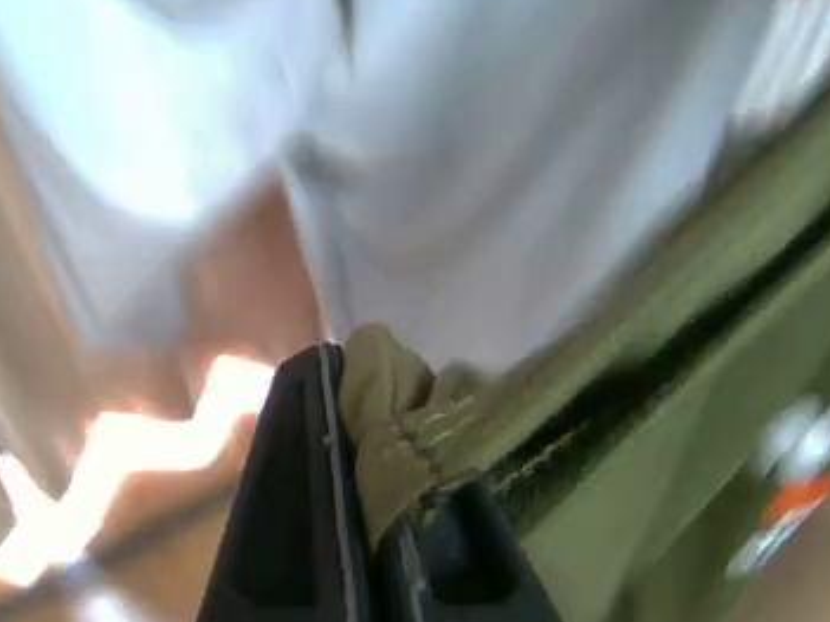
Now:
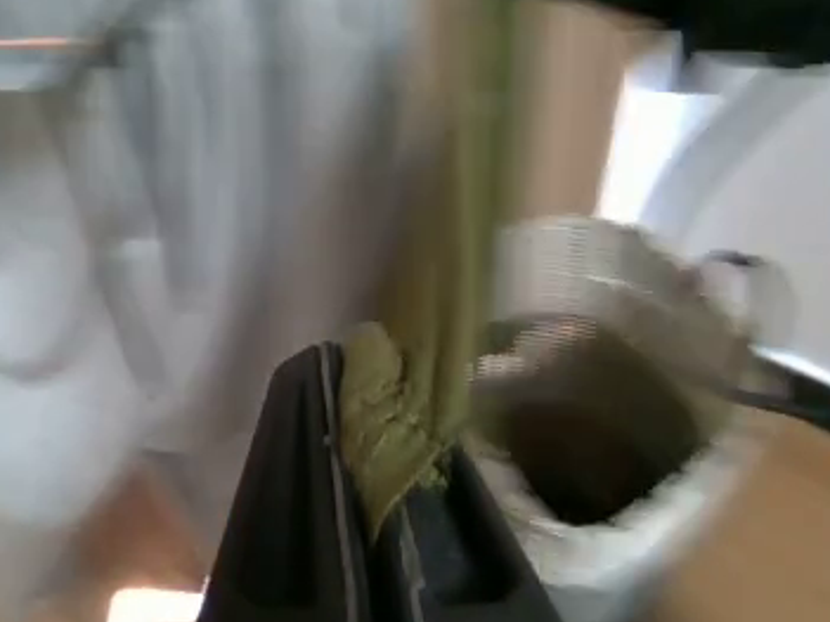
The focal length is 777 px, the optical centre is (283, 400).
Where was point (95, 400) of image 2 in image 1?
[264, 49]
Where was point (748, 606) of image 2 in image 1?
out of view
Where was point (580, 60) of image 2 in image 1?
out of view
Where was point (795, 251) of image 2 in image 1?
out of view
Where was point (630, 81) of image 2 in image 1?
out of view
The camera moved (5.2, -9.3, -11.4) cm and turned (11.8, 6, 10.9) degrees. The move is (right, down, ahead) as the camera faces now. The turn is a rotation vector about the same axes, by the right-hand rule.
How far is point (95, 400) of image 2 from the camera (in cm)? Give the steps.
In image 1: (264, 49)
Lens distortion: small
Corrected for the turn = (264, 49) rotated by (-11.8, -6, -10.9) degrees = (138, 241)
Parallax in y = 241 - 400 = -159 px
Pixels from centre = 241 - 400 = -159 px
Depth = (focal length × move down - pixels from centre × move ahead) / parallax = (777 × (-9.3) - (-159) × (-11.4)) / (-159) = (-7226.1 - 1812.6) / (-159) = -9038.7 / (-159) = 56.8 cm
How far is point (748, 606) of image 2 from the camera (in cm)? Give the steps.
In image 1: out of view, so can't triangulate
Estimated depth ≈ 103.9 cm
